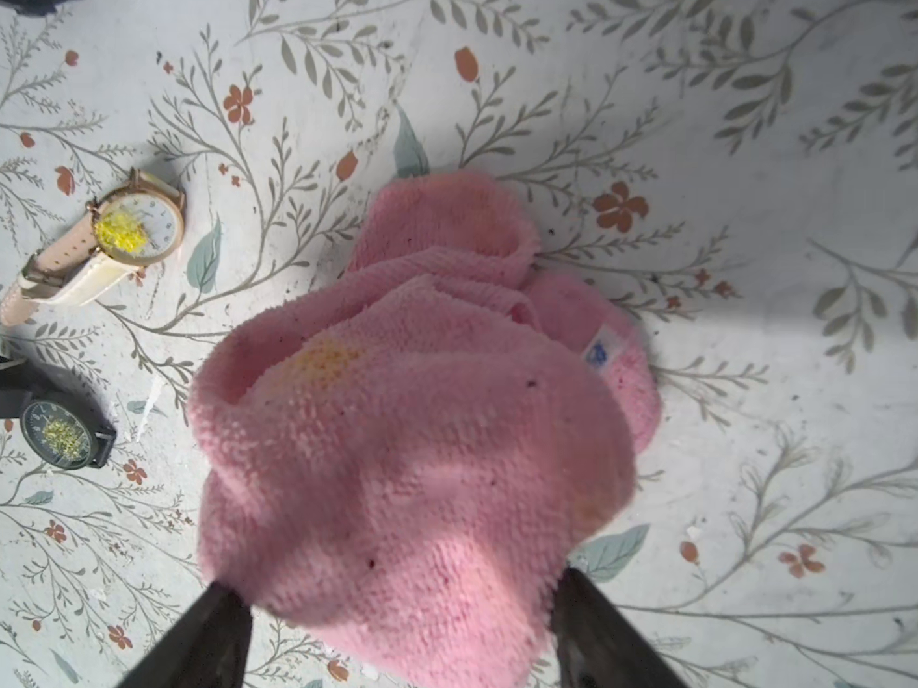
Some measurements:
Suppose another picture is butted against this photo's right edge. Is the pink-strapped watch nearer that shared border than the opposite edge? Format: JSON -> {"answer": "no"}
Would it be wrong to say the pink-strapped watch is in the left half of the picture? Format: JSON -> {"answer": "no"}
